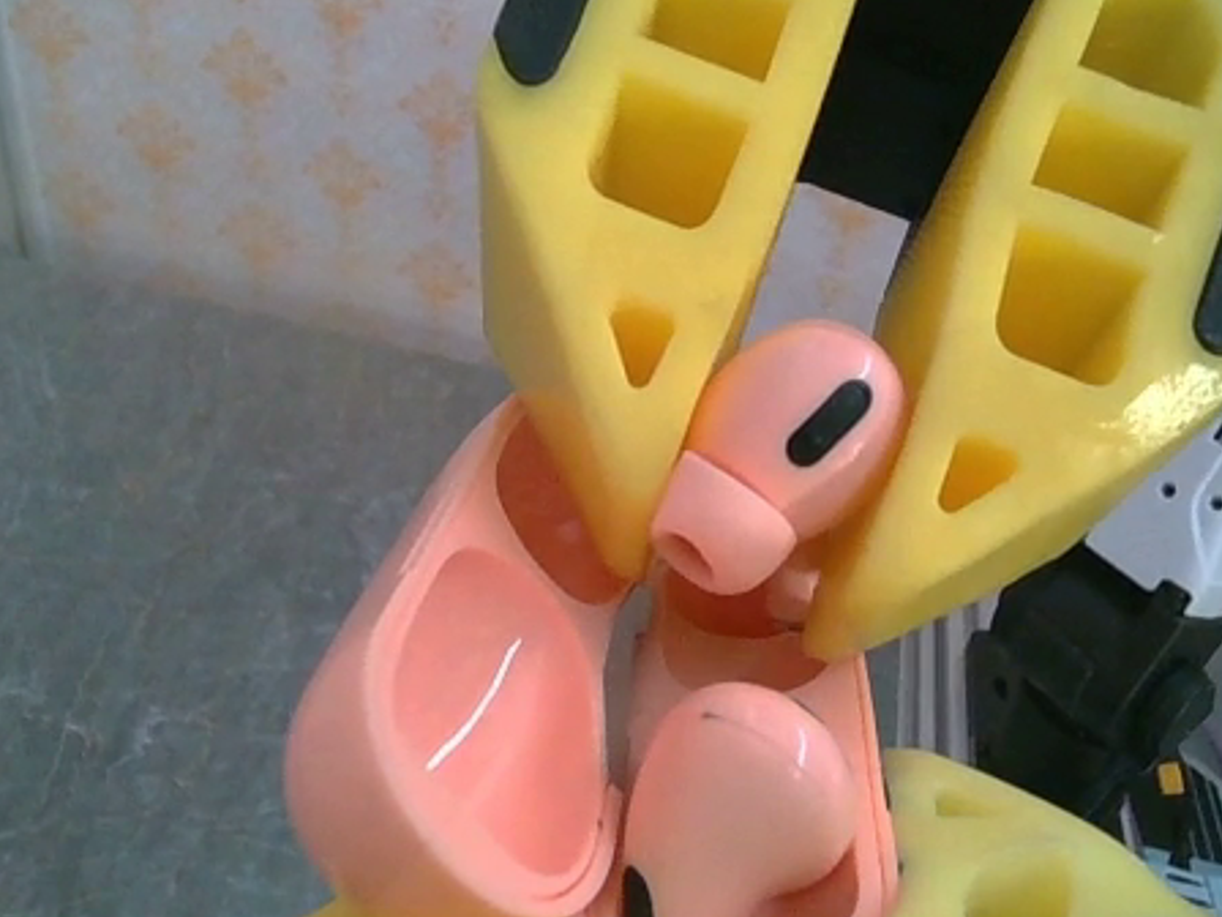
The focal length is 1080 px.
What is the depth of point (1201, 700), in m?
0.422
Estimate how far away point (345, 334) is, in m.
0.767
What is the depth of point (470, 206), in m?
0.759
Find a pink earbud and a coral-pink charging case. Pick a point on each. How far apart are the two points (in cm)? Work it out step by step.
Pink earbud: at (743, 798), depth ≈ 6.6 cm
Coral-pink charging case: at (451, 798), depth ≈ 5.9 cm
Difference across the image ≈ 1.6 cm
Depth difference = 6.6 − 5.9 = 0.7 cm
Distance = √(difference across the image² + depth difference²) = √(1.6² + 0.7²) = 1.7 cm
